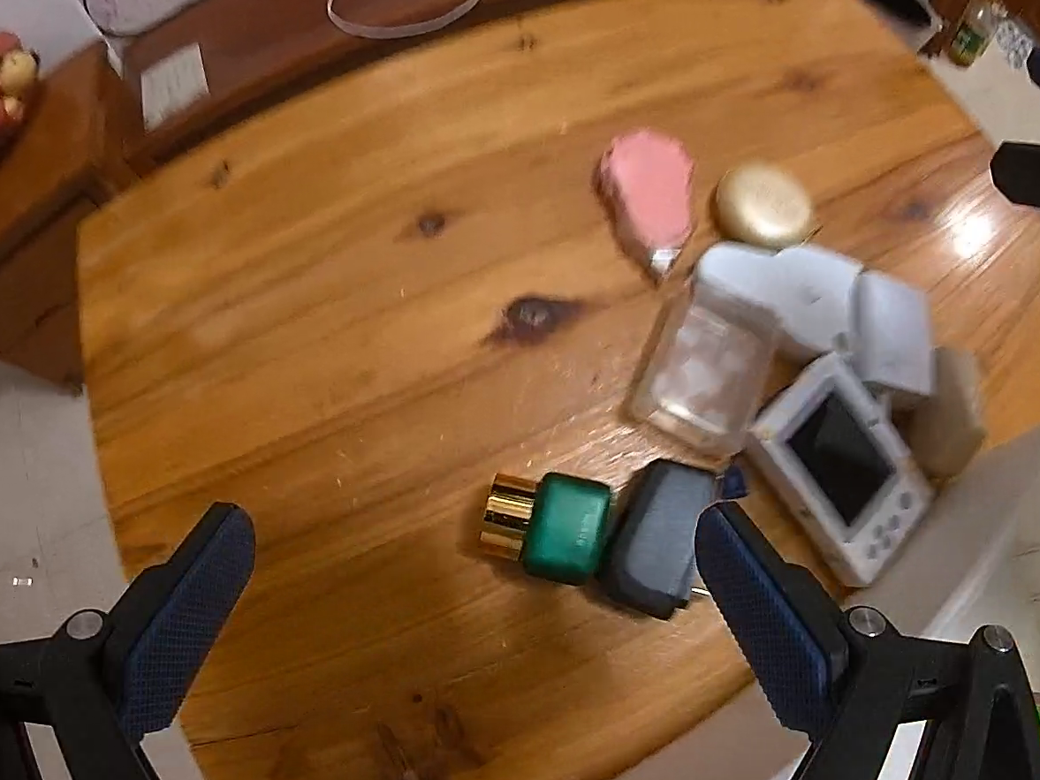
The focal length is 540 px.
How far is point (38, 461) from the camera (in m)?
0.938
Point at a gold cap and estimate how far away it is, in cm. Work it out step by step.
Pixel: (510, 498)
Opposite edges: (496, 555), (517, 477)
Size in the image = sqrt((517 - 496)^2 + (555 - 477)^2) = 81 px
Actual size ≈ 2.9 cm
Distance from the camera = focal length * actual size / size in the image = 540 * 2.9 / 81 = 19.3 cm
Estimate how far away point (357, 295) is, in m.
0.249
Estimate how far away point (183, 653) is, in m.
0.072
